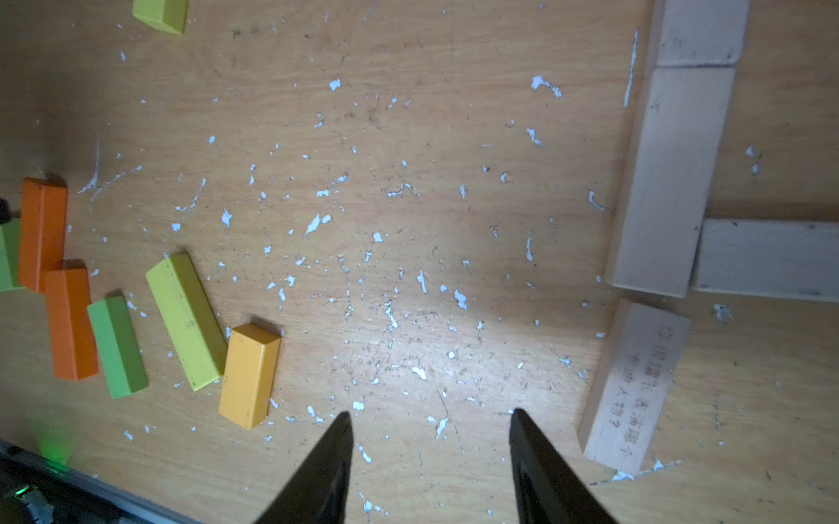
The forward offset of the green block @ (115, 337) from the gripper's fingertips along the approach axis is 11.7 cm.
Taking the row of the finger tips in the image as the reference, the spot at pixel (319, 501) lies below it.
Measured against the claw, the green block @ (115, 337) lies left.
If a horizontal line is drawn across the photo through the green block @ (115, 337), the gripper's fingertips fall below it.
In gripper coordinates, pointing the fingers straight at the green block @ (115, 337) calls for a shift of 24.4 cm left and 6.6 cm down.
